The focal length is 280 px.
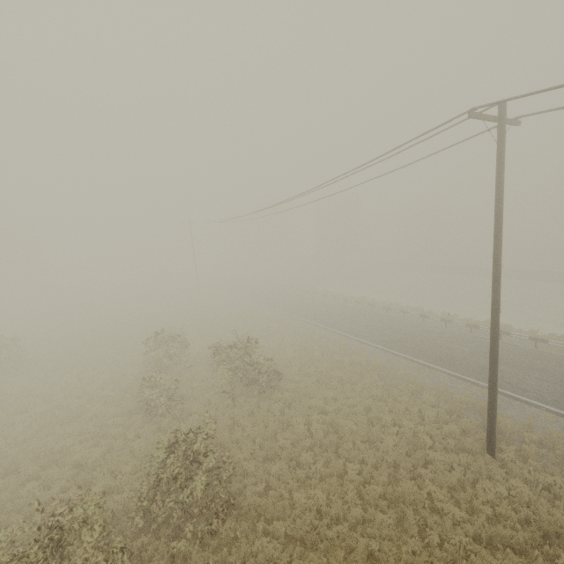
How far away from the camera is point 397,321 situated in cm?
2631

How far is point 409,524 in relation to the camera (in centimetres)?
841

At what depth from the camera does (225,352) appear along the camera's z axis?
601 inches

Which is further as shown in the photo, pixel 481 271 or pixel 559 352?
pixel 481 271

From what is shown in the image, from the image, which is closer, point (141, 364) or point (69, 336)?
point (141, 364)

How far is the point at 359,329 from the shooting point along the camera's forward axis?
81.5ft

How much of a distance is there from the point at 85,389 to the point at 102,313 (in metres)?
23.3

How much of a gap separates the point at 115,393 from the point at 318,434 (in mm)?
12490

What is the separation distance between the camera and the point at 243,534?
27.8ft

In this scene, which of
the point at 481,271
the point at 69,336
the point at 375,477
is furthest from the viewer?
the point at 481,271

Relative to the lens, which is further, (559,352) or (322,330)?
(322,330)

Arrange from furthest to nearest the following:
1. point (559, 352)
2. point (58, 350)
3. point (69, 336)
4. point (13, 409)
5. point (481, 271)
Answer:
point (481, 271), point (69, 336), point (58, 350), point (559, 352), point (13, 409)

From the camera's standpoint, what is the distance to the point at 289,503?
948cm

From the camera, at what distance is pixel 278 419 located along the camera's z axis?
1377 centimetres

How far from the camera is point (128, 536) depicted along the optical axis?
853 cm

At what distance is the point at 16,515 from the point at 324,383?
13.6 metres
